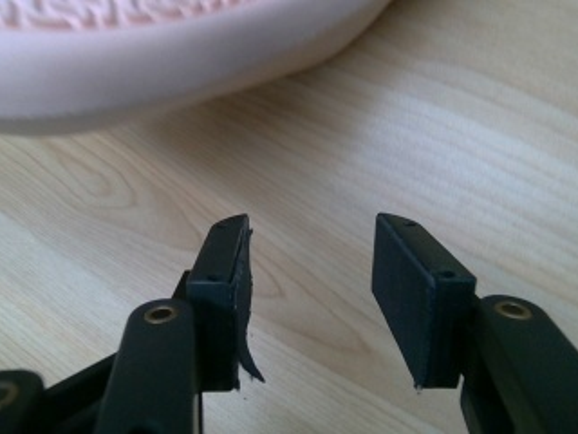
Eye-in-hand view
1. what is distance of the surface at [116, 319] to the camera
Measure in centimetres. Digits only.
16.1
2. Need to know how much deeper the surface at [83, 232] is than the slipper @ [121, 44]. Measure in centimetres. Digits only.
9.0
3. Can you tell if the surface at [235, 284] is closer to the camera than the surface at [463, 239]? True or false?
True
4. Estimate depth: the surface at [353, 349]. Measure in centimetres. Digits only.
15.5
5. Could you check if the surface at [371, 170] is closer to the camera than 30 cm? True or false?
True
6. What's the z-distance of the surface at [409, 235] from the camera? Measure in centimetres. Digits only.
8.8
